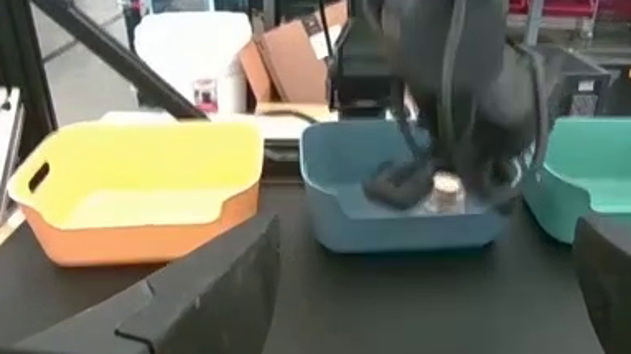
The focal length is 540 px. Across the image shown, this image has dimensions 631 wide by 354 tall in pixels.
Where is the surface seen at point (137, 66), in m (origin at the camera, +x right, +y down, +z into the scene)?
(-0.183, -0.116, 0.574)

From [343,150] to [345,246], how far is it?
5.11 inches

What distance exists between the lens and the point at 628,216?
47.2 cm

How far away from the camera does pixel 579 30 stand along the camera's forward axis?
406.8 centimetres

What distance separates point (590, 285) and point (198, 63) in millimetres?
2261

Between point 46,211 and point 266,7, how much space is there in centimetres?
228.7

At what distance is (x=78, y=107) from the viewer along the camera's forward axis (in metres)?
2.89

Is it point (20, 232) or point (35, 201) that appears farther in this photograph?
point (20, 232)

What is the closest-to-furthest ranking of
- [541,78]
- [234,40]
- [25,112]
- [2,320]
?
[541,78] < [2,320] < [25,112] < [234,40]

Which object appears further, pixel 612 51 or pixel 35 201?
pixel 612 51

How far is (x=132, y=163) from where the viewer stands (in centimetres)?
57.0

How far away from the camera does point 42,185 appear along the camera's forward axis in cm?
51.3

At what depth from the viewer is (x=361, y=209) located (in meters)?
0.55

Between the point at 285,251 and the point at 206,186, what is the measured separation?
0.13m

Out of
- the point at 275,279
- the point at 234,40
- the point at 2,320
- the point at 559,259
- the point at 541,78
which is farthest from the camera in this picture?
the point at 234,40

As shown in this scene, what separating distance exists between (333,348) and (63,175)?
0.32 metres

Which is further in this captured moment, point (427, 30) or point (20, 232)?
point (20, 232)

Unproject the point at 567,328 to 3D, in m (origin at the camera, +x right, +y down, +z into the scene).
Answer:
(0.202, 0.122, 0.414)

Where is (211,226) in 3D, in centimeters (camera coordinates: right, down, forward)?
(-8.6, 4.1, 46.8)

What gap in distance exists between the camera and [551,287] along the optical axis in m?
0.46

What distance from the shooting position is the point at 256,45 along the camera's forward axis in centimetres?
235.7

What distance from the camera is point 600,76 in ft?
6.64

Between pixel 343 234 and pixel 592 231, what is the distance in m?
0.38
